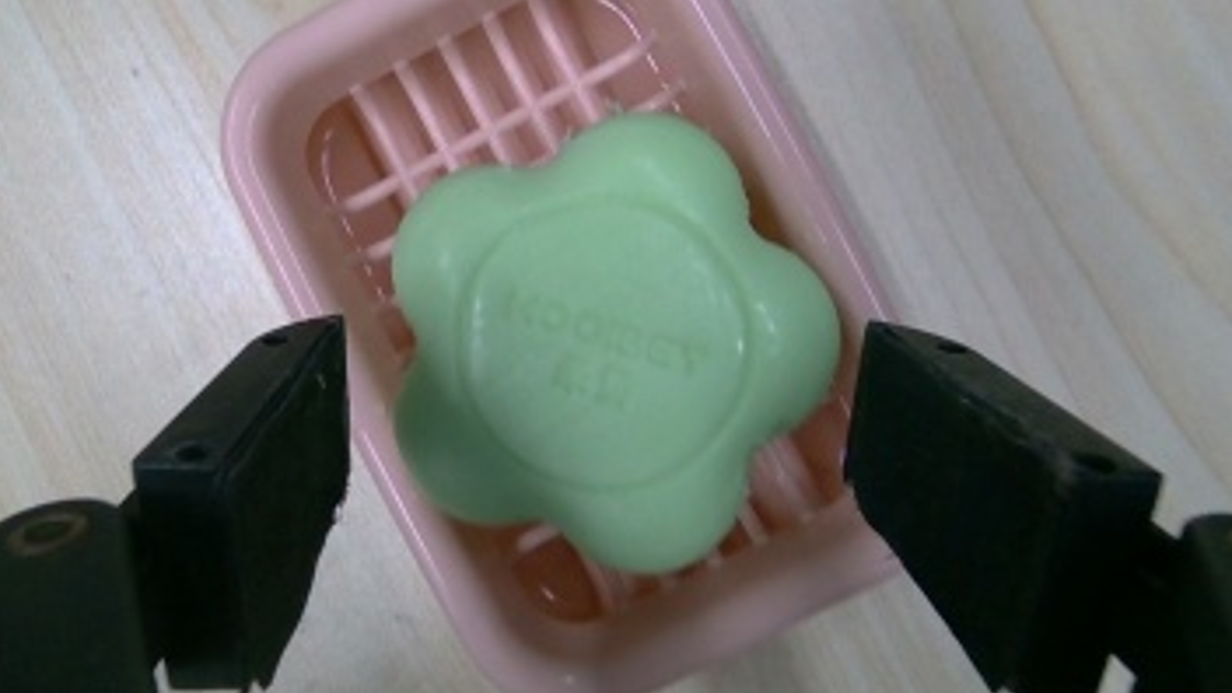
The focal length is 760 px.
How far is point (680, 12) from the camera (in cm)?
11.9
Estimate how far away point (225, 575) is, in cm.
6.3
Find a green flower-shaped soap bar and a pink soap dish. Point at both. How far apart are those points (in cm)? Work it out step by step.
Green flower-shaped soap bar: at (624, 330), depth: about 10.1 cm
Pink soap dish: at (554, 22), depth: about 13.5 cm
Offset in the image plane: about 5.4 cm
Depth offset = 13.5 - 10.1 = 3.4 cm
Total distance = sqrt(offset in the image plane^2 + depth offset^2) = sqrt(5.4^2 + 3.4^2) = 6.4 cm
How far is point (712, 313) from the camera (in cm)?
10.1
